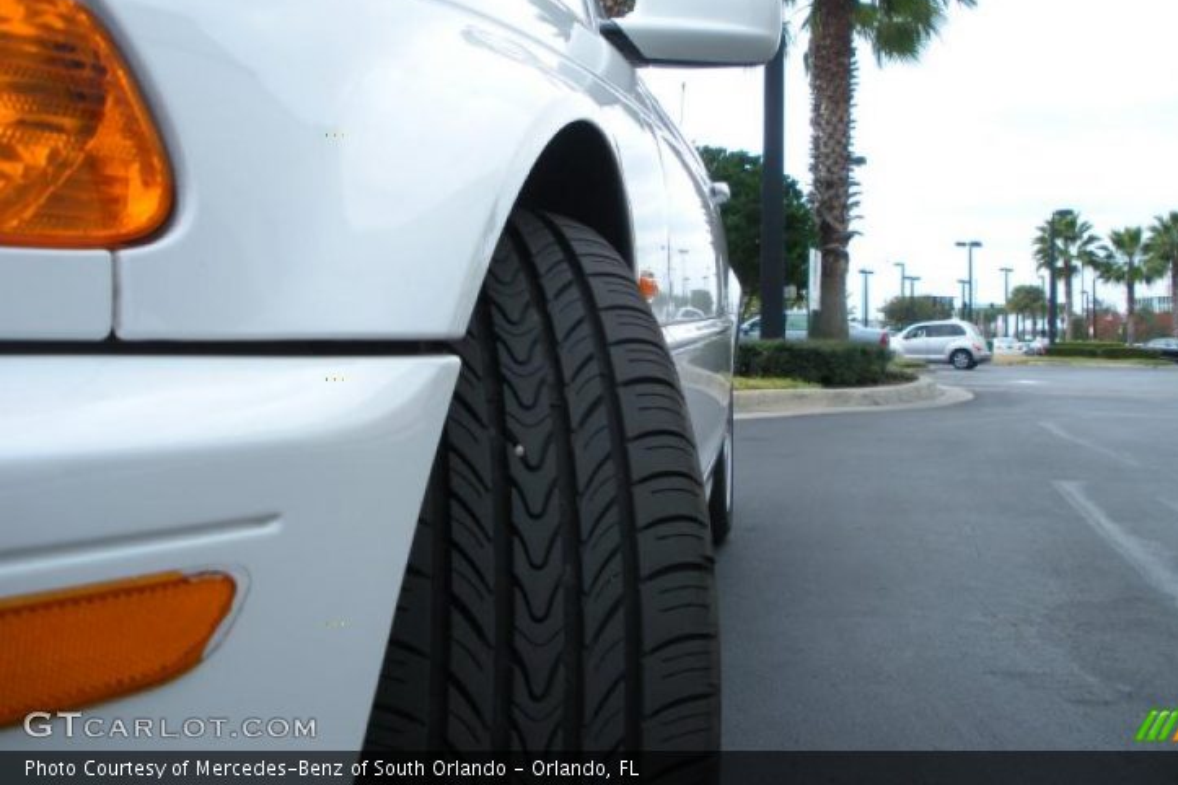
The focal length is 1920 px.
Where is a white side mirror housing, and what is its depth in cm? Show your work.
Location: (701, 18)
Edges: (603, 26), (782, 12)
Apparent span = √((782 − 603)² + (26 − 12)²) = 180 px
Physical span ≈ 21.2 cm
Distance = focal length × physical span / apparent span = 1920 × 21.2 / 180 = 226.1 cm
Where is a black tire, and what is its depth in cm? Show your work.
Location: (556, 530)
Edges: (546, 749), (575, 227)
Apparent span = √((575 − 546)² + (749 − 227)²) = 523 px
Physical span ≈ 52.0 cm
Distance = focal length × physical span / apparent span = 1920 × 52.0 / 523 = 190.9 cm
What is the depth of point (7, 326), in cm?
177.4
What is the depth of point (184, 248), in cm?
180.3
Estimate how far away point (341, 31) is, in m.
1.857
